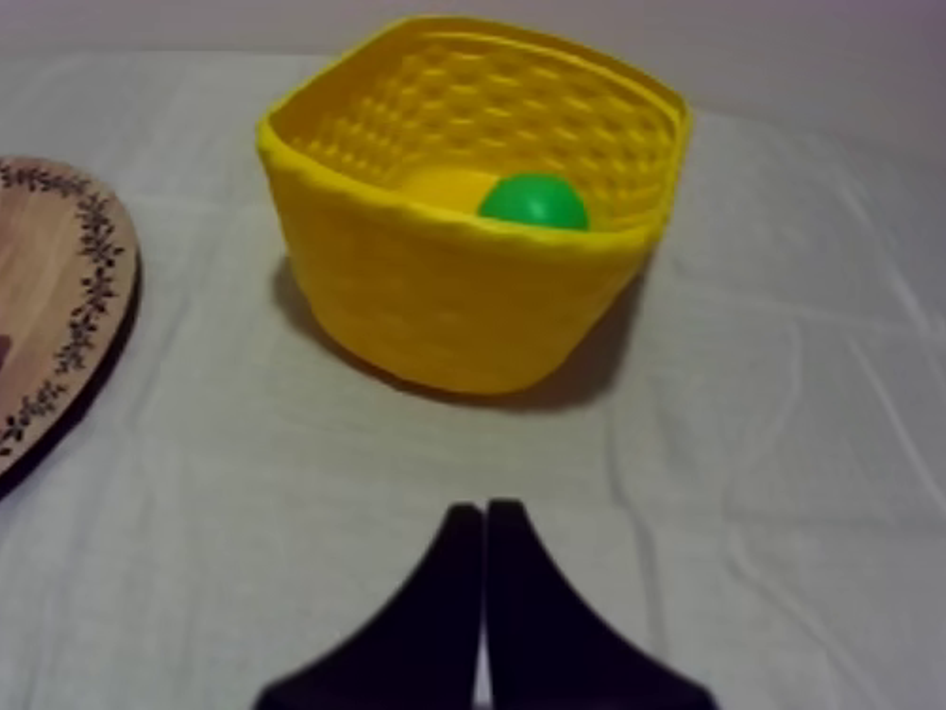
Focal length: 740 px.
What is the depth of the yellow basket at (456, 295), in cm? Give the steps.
Physical size ≈ 16.1 cm
Opposite edges: (261, 154), (648, 250)
Apparent size = √((648 - 261)² + (250 - 154)²) = 399 px
Distance from the camera = focal length × physical size / apparent size = 740 × 16.1 / 399 = 29.9 cm
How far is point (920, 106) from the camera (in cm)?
64.9
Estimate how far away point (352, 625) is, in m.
0.258
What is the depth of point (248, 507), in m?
0.285
